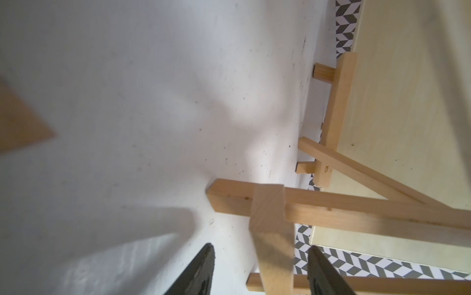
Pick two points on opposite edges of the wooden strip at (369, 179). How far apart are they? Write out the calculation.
True span ≈ 2.0 cm
Edge pixels: (366, 186), (374, 170)
Span in the image = √((374 − 366)² + (186 − 170)²) = 18 px
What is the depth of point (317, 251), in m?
0.08
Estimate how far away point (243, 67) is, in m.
0.11
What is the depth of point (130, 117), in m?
0.06
